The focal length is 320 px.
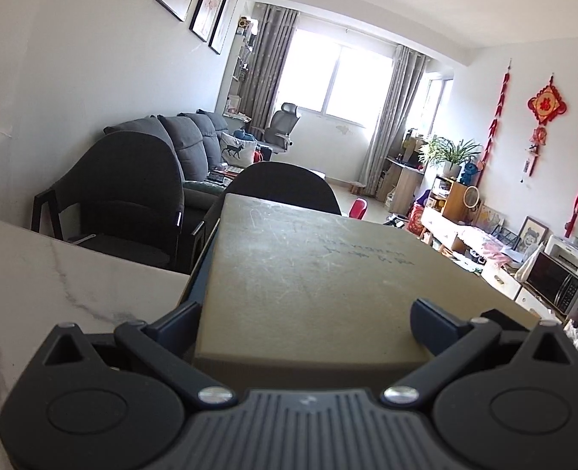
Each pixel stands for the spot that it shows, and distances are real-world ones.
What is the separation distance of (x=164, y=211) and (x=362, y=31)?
4332 mm

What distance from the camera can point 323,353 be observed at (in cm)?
10.9

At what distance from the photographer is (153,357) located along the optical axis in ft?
0.243

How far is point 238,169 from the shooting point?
267.3 cm

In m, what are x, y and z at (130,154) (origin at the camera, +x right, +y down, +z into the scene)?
(-0.536, -0.265, 0.956)

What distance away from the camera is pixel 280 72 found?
408.3 centimetres

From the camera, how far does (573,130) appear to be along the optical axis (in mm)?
1635

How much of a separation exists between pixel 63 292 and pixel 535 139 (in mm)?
3131

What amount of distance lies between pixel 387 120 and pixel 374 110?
0.243 metres

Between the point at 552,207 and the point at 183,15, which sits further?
the point at 552,207

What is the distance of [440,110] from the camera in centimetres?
377.5

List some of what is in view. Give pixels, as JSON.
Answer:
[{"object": "cardboard lid", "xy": [306, 280]}, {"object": "desk", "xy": [28, 272]}]

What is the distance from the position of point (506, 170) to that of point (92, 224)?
3.181 m

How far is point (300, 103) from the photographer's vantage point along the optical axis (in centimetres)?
438.7

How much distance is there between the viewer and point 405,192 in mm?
4035

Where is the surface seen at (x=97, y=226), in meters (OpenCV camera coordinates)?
(-0.744, -0.030, 1.076)

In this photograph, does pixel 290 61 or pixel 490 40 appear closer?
pixel 490 40

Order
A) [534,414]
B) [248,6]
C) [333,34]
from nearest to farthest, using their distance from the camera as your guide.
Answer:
[534,414]
[248,6]
[333,34]
